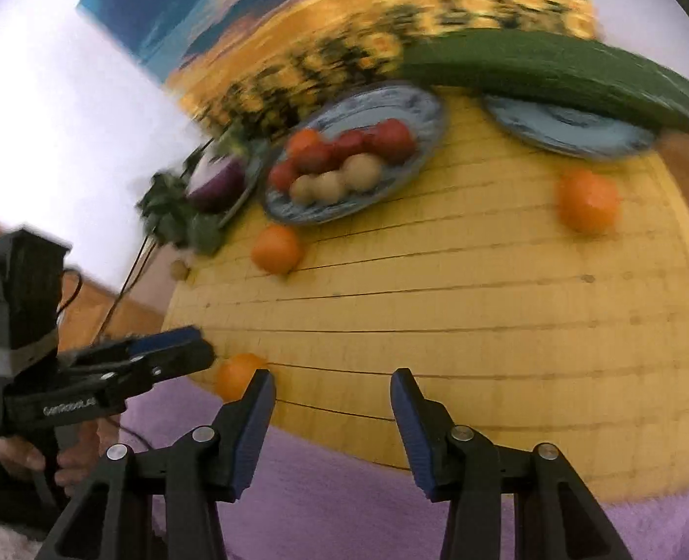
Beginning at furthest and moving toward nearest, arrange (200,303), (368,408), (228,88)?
(228,88) > (200,303) > (368,408)

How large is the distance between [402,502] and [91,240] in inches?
23.56

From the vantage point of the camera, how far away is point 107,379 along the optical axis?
0.342 ft

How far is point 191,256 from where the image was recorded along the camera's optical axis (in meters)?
0.326

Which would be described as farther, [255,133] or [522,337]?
[255,133]

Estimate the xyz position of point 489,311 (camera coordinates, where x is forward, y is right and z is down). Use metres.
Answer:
(0.129, 0.068, 0.014)

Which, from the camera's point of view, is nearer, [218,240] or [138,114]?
[218,240]

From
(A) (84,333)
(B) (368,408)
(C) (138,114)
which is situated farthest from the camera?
(A) (84,333)

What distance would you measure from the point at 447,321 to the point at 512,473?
85mm

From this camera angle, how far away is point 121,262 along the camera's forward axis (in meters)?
0.463

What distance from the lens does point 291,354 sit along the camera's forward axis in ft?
0.586

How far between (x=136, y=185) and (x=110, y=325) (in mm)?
270

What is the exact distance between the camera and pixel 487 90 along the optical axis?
16.8 cm

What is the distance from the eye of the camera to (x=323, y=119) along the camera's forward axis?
0.916 feet

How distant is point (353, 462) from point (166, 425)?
184 millimetres

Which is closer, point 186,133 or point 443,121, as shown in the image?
point 443,121

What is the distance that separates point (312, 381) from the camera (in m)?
0.162

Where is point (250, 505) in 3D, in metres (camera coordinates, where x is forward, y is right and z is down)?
(0.133, -0.054, 0.130)

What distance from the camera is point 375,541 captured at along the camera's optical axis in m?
0.095

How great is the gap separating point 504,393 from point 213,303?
0.779 feet

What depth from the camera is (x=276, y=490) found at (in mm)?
131

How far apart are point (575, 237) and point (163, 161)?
1.765 feet

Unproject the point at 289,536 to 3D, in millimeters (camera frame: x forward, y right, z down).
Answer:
(113, -27, 133)
